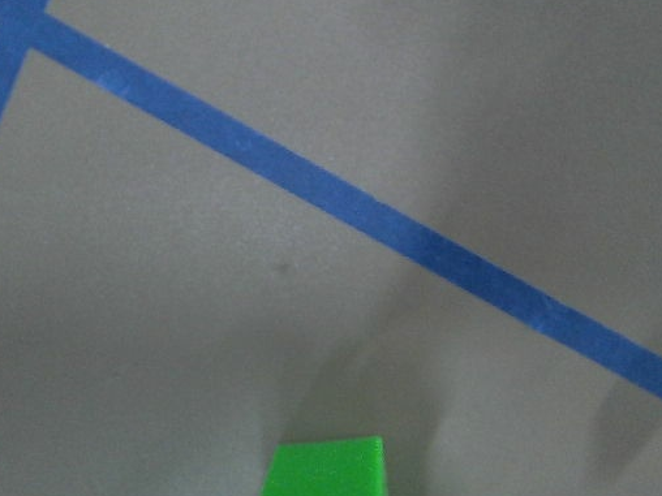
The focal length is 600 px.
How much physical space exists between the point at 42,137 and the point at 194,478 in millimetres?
109

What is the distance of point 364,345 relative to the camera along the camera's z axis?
171 millimetres

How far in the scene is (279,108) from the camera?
0.528ft

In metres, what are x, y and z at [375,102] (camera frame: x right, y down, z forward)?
(0.012, -0.039, 0.159)

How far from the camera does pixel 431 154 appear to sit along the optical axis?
0.160 m

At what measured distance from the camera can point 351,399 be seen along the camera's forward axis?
0.174m

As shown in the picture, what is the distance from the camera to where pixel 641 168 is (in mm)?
157

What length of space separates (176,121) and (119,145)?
0.017m

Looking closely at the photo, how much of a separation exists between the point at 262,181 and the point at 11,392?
0.101 m

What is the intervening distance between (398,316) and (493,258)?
0.101 ft

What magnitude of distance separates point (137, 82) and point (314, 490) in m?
0.116

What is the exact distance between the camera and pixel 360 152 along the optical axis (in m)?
0.162

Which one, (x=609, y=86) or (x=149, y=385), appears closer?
(x=609, y=86)

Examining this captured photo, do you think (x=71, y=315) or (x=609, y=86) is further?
(x=71, y=315)

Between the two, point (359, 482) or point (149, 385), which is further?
point (149, 385)

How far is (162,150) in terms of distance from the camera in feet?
0.543

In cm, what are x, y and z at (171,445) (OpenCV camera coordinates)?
(-4.8, 5.9, 18.1)

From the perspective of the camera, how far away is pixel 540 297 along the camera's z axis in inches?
6.49

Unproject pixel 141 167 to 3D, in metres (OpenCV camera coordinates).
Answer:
(-0.052, -0.022, 0.167)

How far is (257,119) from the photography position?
0.162 meters
